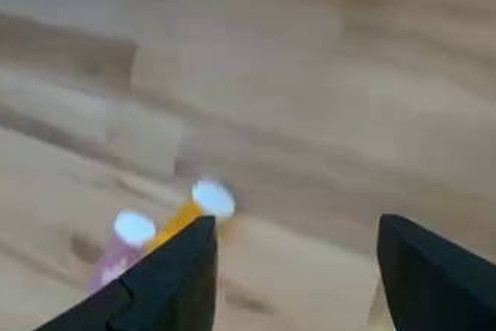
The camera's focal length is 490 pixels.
How would the fingertips need to move, in cm along the camera axes x right, y down, z forward, to reach the pink bottle? Give x, y, z.
(-9.3, 3.2, 21.2)

